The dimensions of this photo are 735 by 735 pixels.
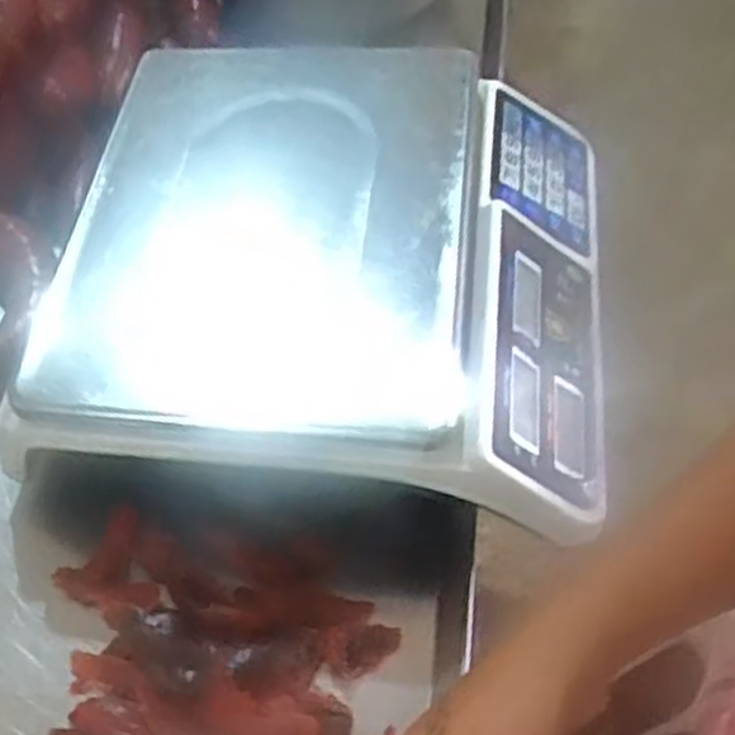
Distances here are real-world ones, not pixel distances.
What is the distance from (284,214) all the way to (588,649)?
1.099ft

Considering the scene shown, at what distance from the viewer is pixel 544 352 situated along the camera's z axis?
1.791 ft

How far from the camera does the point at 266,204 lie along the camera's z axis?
580 millimetres

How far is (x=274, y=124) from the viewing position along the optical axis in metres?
0.58

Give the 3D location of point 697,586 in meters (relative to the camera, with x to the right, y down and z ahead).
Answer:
(0.124, 0.085, 0.359)

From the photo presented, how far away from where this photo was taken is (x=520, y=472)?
18.46 inches

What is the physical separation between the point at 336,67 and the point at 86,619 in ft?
1.26

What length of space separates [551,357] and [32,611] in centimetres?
33.0

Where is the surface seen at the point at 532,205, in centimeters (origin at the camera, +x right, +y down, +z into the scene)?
(10.3, -9.9, 64.0)

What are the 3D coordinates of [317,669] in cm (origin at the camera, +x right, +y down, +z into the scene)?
(-2.6, 15.9, 46.0)

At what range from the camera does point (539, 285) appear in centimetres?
58.4

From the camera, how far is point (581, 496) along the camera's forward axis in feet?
1.60

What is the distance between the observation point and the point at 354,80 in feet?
2.03

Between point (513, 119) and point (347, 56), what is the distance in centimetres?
12.9

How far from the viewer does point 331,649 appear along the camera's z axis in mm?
467

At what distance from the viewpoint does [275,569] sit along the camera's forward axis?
0.50 m

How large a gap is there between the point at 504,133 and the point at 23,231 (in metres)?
0.34
